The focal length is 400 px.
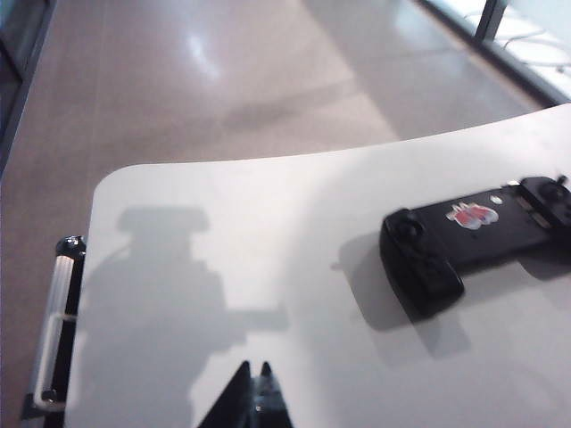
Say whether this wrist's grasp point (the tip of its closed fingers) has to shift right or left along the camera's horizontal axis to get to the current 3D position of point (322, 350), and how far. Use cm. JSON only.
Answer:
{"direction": "right", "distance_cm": 3.5}

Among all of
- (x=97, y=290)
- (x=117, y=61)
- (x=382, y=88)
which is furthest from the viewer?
(x=117, y=61)

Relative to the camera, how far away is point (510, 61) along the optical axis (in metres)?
1.992

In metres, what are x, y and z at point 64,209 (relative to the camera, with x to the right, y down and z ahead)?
(-0.798, -0.021, 1.422)

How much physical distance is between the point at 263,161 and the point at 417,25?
7.476 feet

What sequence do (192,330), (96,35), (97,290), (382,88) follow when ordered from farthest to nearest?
(96,35) > (382,88) > (97,290) > (192,330)

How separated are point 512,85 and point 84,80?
2.074m

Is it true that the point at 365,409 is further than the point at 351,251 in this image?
No

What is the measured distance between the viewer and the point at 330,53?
2178mm

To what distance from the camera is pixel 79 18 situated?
2.486m

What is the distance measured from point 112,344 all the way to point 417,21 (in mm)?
2581

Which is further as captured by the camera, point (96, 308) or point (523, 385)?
point (96, 308)

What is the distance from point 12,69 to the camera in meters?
1.841

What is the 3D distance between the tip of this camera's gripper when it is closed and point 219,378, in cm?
26.7

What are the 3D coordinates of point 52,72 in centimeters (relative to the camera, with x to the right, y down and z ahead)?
(-121.8, -72.1, 205.7)

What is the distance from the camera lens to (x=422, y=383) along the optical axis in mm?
336

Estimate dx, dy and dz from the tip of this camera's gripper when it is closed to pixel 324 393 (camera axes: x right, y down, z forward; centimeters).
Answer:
(3.5, 10.7, 23.6)

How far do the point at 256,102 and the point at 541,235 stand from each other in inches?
63.23

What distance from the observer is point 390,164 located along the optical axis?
0.518m

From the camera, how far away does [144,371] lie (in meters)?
0.341

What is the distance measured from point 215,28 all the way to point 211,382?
2410mm

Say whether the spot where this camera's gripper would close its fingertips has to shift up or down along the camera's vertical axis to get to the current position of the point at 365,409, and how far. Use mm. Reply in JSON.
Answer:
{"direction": "down", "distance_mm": 116}

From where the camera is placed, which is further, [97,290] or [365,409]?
[97,290]

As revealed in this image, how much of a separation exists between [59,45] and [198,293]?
2439mm

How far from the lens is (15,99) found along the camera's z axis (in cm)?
181.9

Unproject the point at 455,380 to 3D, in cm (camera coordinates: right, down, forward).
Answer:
(13.5, 13.7, 33.9)

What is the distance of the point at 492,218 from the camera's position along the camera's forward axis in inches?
16.53
